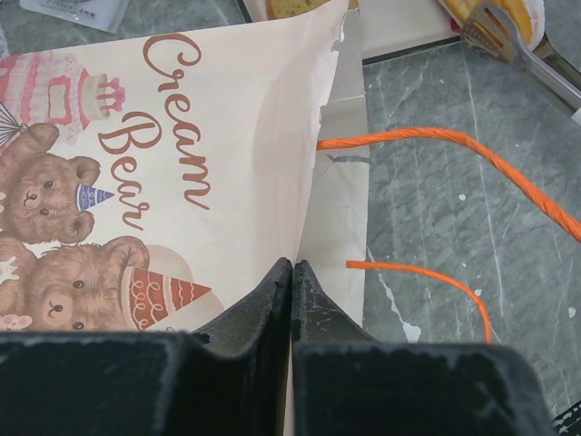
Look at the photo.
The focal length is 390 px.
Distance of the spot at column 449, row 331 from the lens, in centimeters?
~35.2 cm

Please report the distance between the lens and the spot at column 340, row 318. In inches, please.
~3.5 in

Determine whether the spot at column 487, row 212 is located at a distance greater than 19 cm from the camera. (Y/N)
Y

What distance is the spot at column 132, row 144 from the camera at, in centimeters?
~24.3 cm

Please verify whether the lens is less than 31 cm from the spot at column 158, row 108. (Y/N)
Y

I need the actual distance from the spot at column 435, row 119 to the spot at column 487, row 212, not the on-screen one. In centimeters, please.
~11.0 cm

